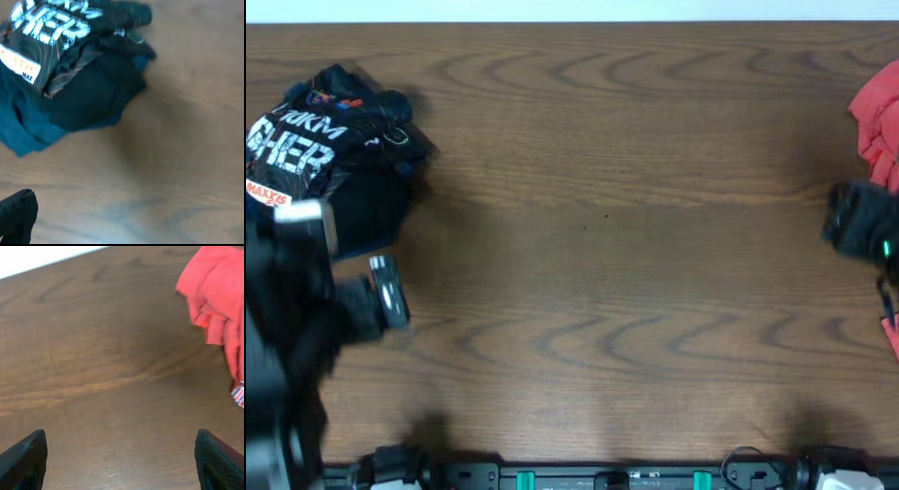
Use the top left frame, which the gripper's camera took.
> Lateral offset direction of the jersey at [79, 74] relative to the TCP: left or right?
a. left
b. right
a
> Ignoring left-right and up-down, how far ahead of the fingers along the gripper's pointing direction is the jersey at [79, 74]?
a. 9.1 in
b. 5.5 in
a
